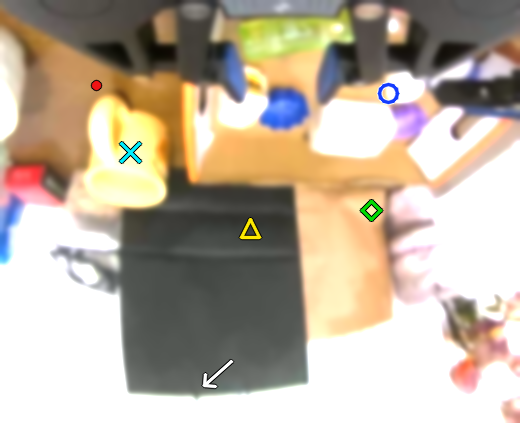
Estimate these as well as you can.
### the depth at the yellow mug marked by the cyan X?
280 mm.

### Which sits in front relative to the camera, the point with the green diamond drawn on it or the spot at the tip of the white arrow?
The spot at the tip of the white arrow.

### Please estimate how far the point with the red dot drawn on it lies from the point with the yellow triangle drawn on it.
276 mm.

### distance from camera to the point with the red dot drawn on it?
256 mm.

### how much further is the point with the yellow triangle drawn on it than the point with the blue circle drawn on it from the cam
148 mm.

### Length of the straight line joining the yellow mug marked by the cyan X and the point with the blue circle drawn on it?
279 mm.

